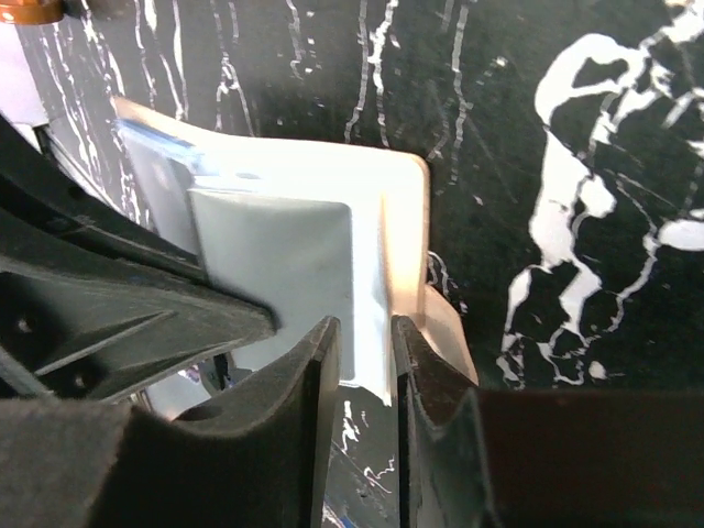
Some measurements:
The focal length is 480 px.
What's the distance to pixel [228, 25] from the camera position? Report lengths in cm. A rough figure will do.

18

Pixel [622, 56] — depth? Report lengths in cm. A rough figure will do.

8

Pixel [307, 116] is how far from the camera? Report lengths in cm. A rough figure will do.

17

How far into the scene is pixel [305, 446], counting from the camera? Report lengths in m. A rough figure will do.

0.10

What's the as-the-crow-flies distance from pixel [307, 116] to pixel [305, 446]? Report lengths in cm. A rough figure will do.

11

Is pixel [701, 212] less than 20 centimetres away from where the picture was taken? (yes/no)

yes

